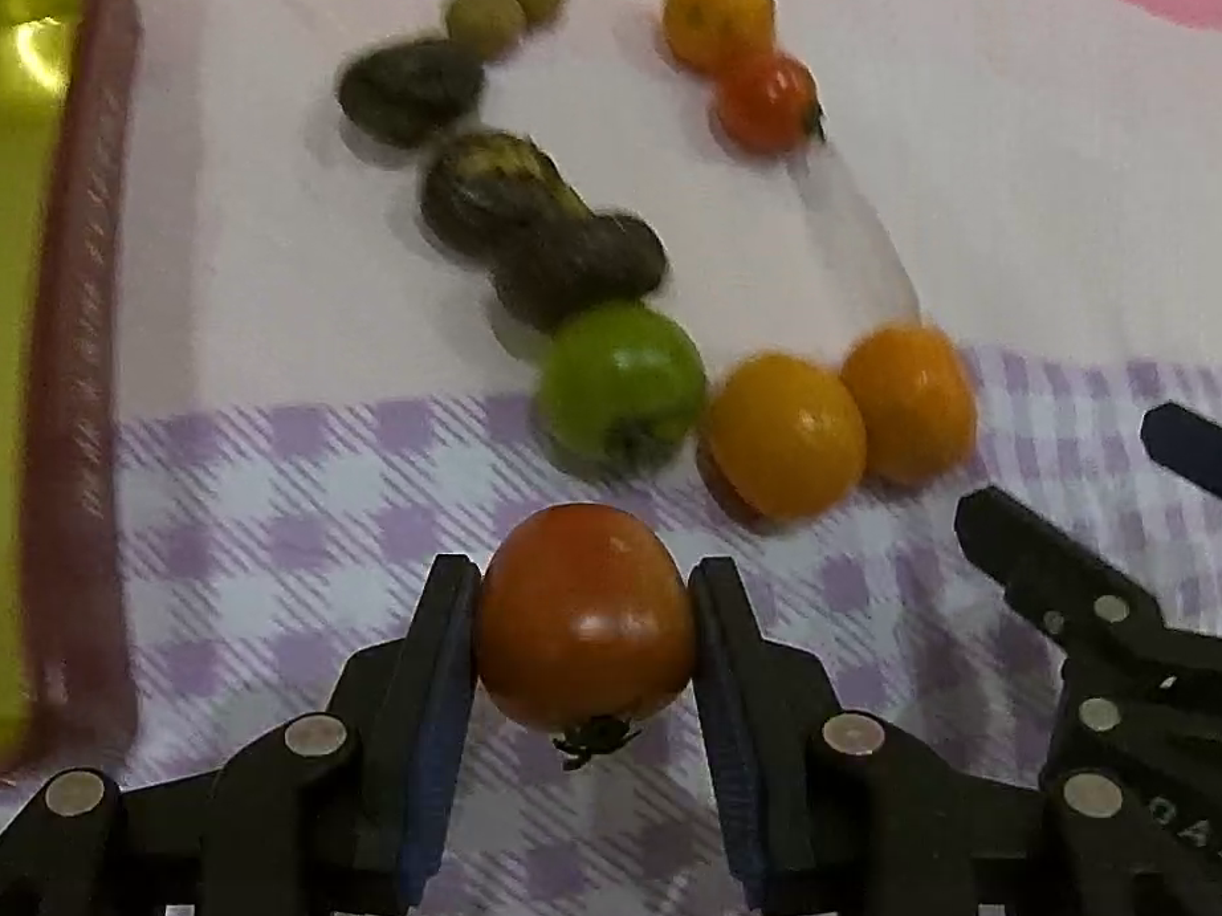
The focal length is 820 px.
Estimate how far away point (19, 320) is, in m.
0.176
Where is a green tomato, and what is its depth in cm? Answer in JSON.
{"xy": [624, 383], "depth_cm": 17.0}
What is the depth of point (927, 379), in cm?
18.4
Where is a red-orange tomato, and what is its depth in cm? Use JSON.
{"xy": [764, 96], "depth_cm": 22.8}
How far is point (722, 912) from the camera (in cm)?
15.2
